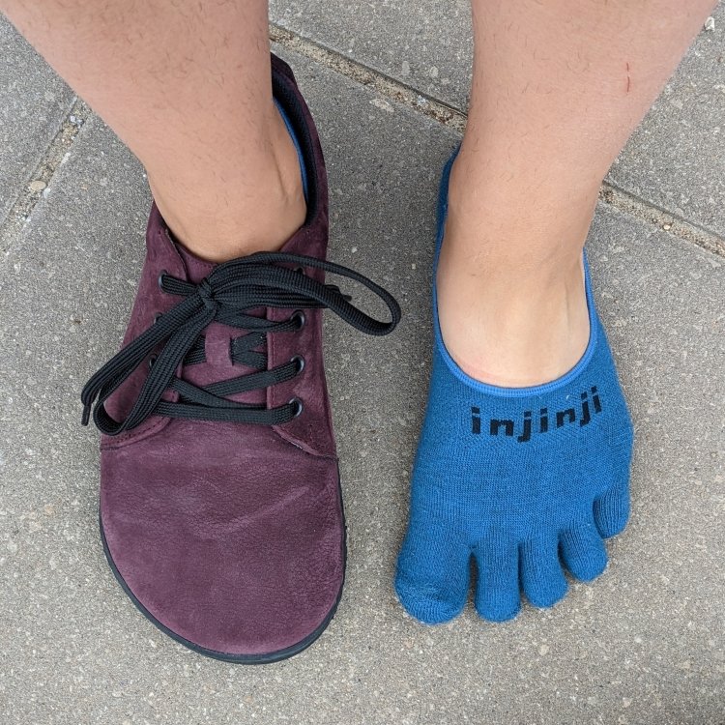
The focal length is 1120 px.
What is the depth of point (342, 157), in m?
0.522
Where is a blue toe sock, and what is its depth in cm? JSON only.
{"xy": [515, 483], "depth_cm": 47.3}
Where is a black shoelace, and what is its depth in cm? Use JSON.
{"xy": [226, 310], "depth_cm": 43.1}
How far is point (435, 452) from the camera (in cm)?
47.9
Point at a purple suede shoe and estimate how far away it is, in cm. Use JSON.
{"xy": [232, 434], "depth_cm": 44.8}
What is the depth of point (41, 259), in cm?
51.6
